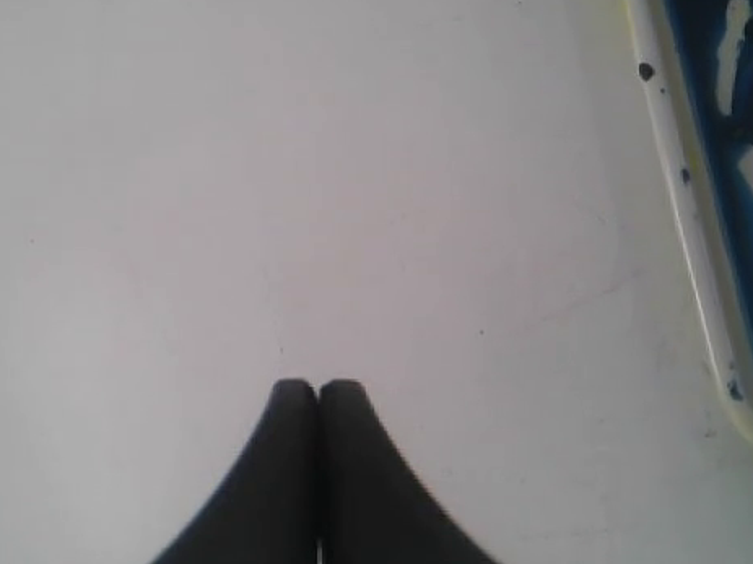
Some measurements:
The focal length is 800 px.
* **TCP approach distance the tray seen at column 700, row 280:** 12.6 cm
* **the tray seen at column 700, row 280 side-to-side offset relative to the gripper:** 11.9 cm right
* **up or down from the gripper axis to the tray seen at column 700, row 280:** down
